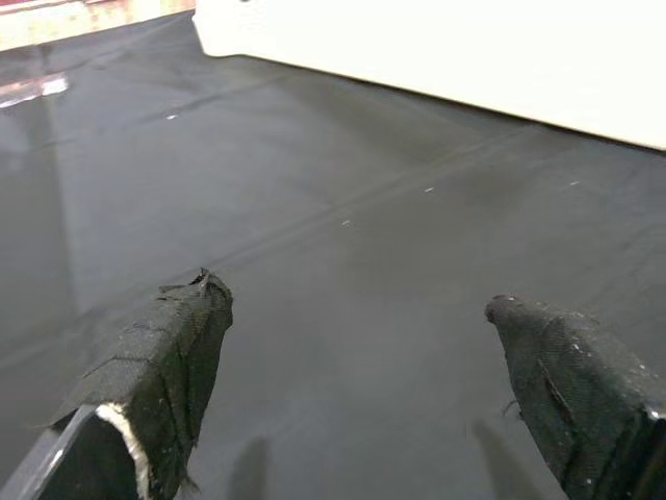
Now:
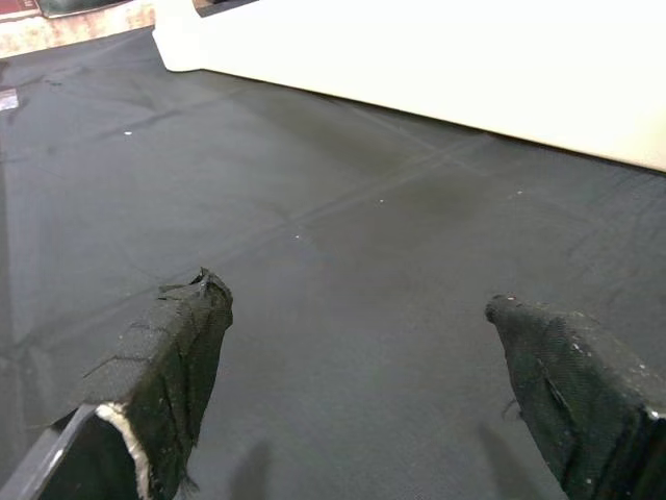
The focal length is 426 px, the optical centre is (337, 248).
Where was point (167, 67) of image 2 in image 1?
[206, 52]
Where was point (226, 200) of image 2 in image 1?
[271, 185]
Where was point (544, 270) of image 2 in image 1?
[597, 263]
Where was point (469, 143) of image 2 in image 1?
[516, 133]
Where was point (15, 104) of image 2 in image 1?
[63, 88]
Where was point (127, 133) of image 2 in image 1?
[170, 117]
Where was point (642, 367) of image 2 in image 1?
on the gripper
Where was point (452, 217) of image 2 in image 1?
[499, 207]
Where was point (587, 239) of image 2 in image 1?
[642, 233]
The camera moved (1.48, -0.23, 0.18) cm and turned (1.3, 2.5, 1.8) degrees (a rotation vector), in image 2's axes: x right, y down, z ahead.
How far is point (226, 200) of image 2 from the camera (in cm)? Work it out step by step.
Match in image 1: (271, 185)
Lens distortion: small
Without the rotation = (271, 185) rotated by (-1.3, -2.5, -1.8) degrees = (250, 197)
Parallax in x = 250 - 226 = 24 px
Pixels from centre = 250 - 337 = -87 px
Depth = (focal length * move right - pixels from centre * move ahead) / parallax = (426 * 1.48 - (-87) * 0.18) / 24 = (630.48 - (-15.66)) / 24 = 646.14 / 24 = 26.9 cm
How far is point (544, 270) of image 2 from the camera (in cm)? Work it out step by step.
Match in image 1: (597, 263)
Lens distortion: small
Without the rotation = (597, 263) rotated by (-1.3, -2.5, -1.8) degrees = (573, 264)
Parallax in x = 573 - 544 = 29 px
Pixels from centre = 573 - 337 = 236 px
Depth = (focal length * move right - pixels from centre * move ahead) / parallax = (426 * 1.48 - 236 * 0.18) / 29 = (630.48 - 42.48) / 29 = 588 / 29 = 20.3 cm
